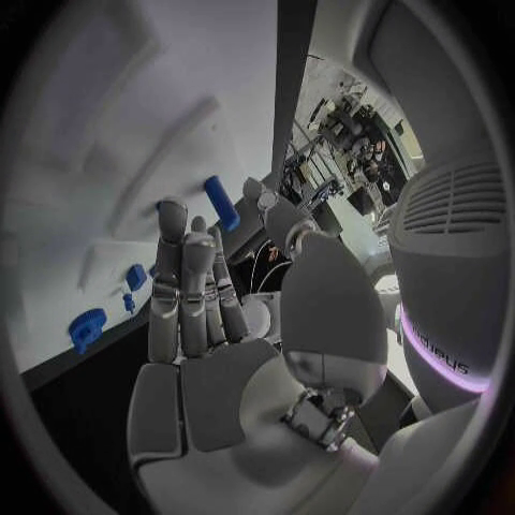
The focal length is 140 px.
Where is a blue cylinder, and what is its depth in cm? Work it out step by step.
Position in the image: (225, 209)
Opposite edges: (209, 178), (234, 228)
Apparent span = √((234 - 209)² + (228 - 178)²) = 56 px
Physical span ≈ 4.4 cm
Distance = focal length × physical span / apparent span = 140 × 4.4 / 56 = 11.0 cm
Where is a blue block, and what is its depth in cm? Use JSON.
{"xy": [136, 276], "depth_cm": 12.2}
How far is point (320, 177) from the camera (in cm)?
253.5
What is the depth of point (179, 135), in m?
0.068
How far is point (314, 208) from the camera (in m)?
1.309
